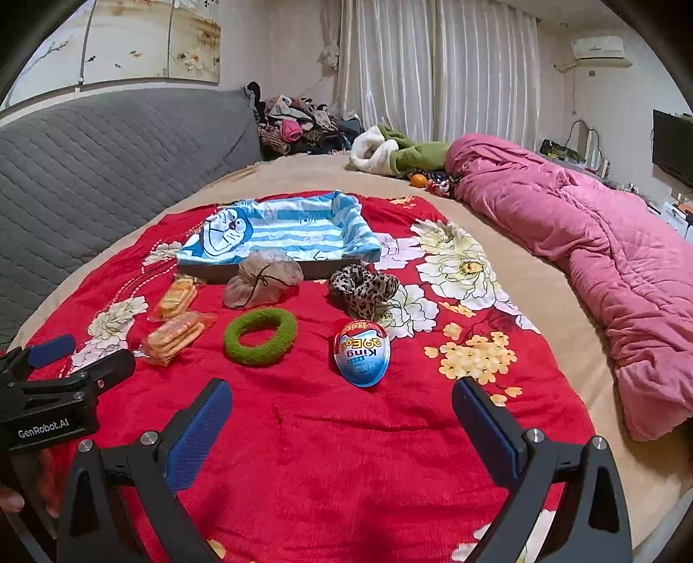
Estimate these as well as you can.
What is the depth value of the blue-and-red egg-shaped toy located at [363, 357] in cm? Just the number.
Answer:
23.1
Say how far the spot at pixel [331, 292] is from the beige gauzy scrunchie located at [263, 284]. I need it in cm. Just the number.
Answer:
8.8
Depth comparison between the spot at pixel [539, 135] and the beige gauzy scrunchie located at [263, 284]: which is farther?
Answer:
spot at pixel [539, 135]
how far away is the spot at pixel [358, 418] from the blue-and-red egg-shaped toy located at [363, 357]
I need it in cm. Just the number.
Answer:
5.3
Find the depth of the spot at pixel [559, 332]. I need it in cm. Just the number.
Answer:
29.6
So is the spot at pixel [331, 292] further from the camera than 50 cm, would you say? Write 1 for yes and 0 for no.
Answer:
0
